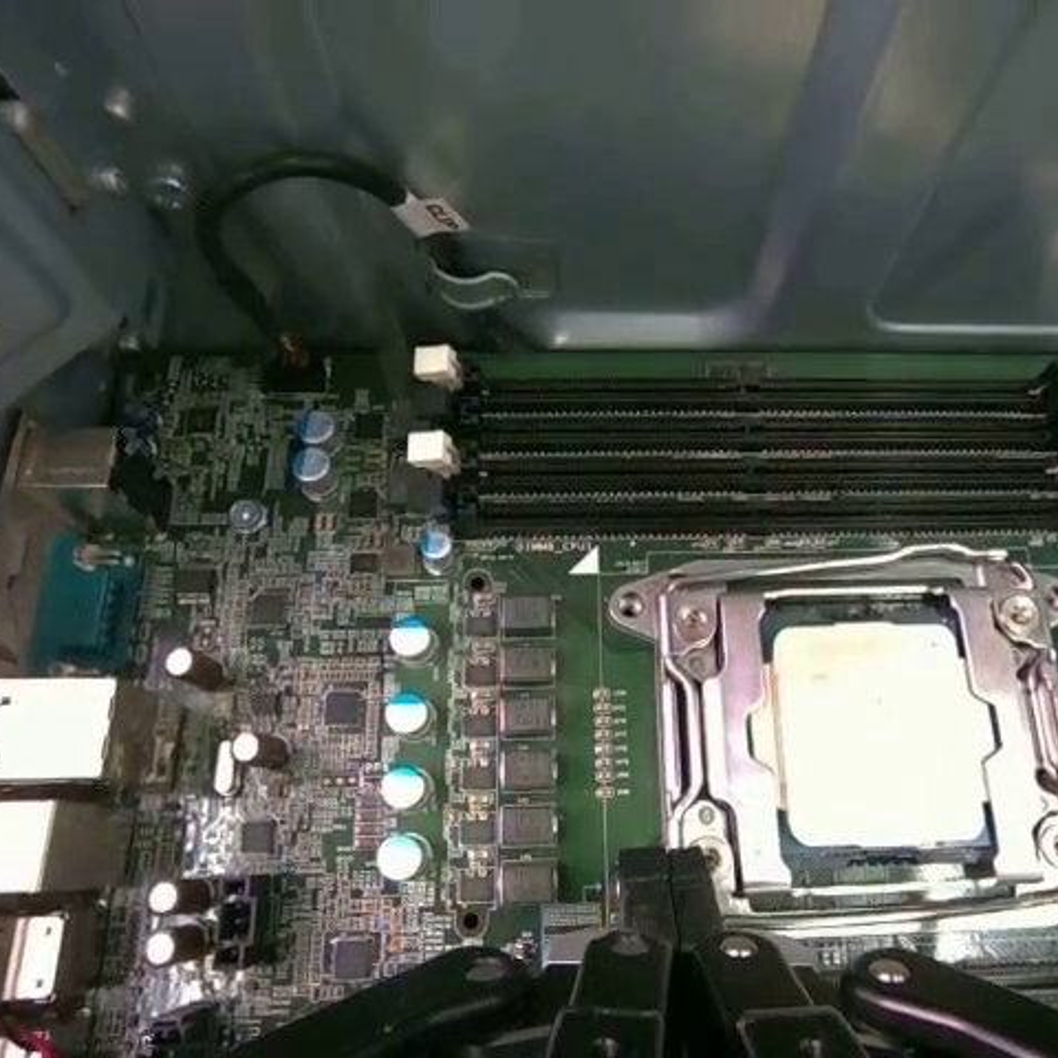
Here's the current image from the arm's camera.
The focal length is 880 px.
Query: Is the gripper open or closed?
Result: Closed
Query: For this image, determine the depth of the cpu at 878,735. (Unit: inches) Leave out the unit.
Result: 6.7
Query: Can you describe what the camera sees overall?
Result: The photo looks down at a green circuit board inside a grey metal computer case. A processor sits in a metal frame on the right, with long black memory slots above it and ports along the left edge. A black gripper reaches in from the bottom, and a black cable with a white tag loops near the top left.
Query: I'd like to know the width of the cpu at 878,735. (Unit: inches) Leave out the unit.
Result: 1.9
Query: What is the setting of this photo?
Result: Inside an open computer case
